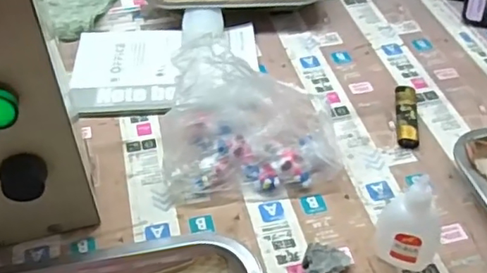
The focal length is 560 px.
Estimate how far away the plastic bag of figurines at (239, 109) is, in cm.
48.8
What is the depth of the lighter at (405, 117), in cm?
55.0
